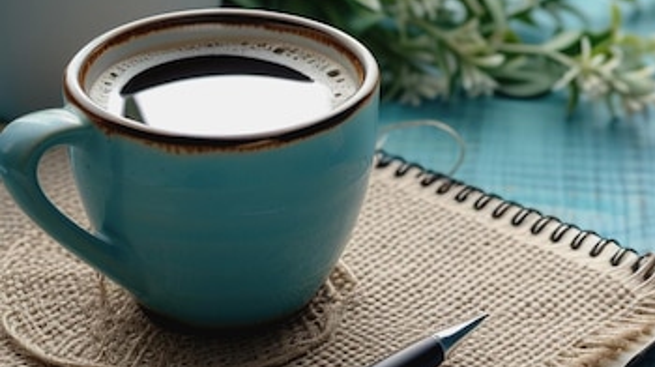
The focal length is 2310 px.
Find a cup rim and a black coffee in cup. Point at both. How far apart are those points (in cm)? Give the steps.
Cup rim: at (221, 19), depth ≈ 69.2 cm
Black coffee in cup: at (225, 87), depth ≈ 67.5 cm
Difference across the image ≈ 2.1 cm
Depth difference = 69.2 − 67.5 = 1.7 cm
Total distance = √(difference across the image² + depth difference²) = √(2.1² + 1.7²) = 2.7 cm
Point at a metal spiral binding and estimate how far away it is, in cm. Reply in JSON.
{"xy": [526, 214], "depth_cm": 74.6}
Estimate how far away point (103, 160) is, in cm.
64.0
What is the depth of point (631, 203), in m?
0.785
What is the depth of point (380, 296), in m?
0.705
